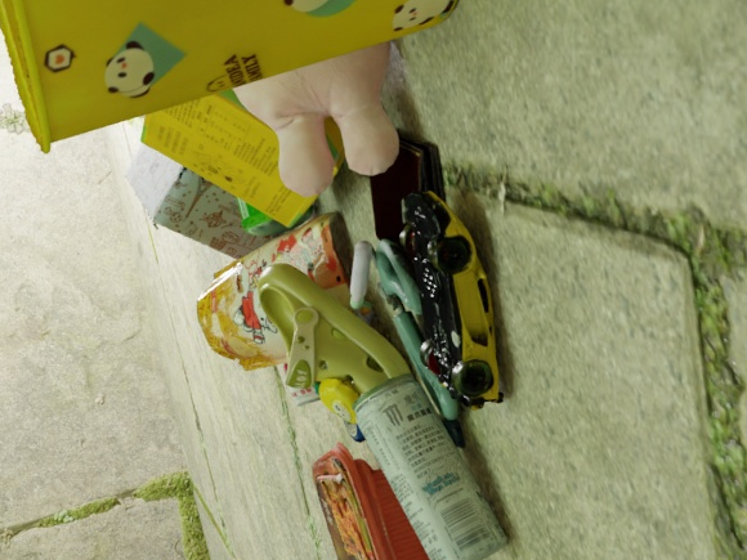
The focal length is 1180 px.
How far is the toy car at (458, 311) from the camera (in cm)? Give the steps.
Opposite edges: (430, 191), (475, 406)
Physical size ≈ 14.5 cm
Size in pixels = √((475 - 430)² + (406 - 191)²) = 220 px
Depth = focal length × physical size / size in pixels = 1180 × 14.5 / 220 = 77.8 cm
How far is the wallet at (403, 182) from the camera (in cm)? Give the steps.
Opposite edges: (434, 143), (378, 237)
Physical size ≈ 8.0 cm
Size in pixels = √((434 - 378)² + (237 - 143)²) = 109 px
Depth = focal length × physical size / size in pixels = 1180 × 8.0 / 109 = 86.6 cm
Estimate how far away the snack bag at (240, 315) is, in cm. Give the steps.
Opposite edges: (338, 213), (219, 355)
Physical size ≈ 17.7 cm
Size in pixels = √((338 - 219)² + (355 - 213)²) = 185 px
Depth = focal length × physical size / size in pixels = 1180 × 17.7 / 185 = 112.9 cm
